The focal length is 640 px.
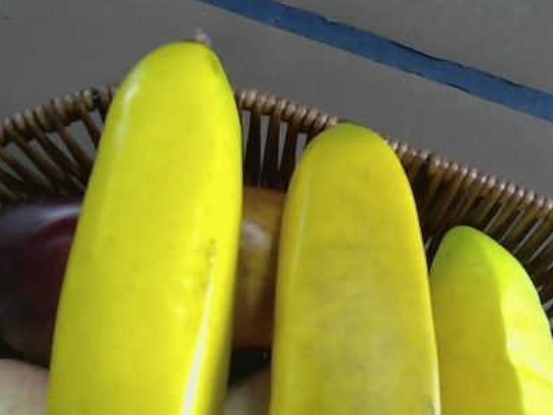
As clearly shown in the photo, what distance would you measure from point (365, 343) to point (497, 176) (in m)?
0.142

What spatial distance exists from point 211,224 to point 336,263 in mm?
33

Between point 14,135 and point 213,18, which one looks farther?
point 213,18

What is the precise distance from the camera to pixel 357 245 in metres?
0.139

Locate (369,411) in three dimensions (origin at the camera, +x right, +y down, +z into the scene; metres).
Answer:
(0.018, 0.038, 0.119)

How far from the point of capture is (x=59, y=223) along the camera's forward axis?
0.622ft

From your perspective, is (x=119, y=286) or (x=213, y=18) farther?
(x=213, y=18)

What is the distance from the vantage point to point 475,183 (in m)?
0.199

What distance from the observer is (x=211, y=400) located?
142mm

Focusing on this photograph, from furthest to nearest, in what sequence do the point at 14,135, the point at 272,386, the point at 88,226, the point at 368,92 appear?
1. the point at 368,92
2. the point at 14,135
3. the point at 88,226
4. the point at 272,386

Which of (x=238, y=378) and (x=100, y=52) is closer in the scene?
(x=238, y=378)

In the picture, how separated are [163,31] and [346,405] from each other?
0.612 feet

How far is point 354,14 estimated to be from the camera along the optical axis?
0.845ft

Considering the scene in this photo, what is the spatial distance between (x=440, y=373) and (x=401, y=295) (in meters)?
0.050

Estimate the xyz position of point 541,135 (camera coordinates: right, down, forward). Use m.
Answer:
(0.101, -0.027, 0.246)

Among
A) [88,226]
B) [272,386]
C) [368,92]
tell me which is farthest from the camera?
[368,92]

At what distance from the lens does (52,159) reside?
22.2cm

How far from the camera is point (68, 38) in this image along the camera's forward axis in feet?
0.864

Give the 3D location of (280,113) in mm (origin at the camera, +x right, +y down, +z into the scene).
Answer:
(1, -30, 205)

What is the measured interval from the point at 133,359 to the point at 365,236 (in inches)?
2.25

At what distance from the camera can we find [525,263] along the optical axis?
0.698 ft

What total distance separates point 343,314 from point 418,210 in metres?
0.091

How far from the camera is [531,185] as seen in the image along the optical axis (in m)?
0.243
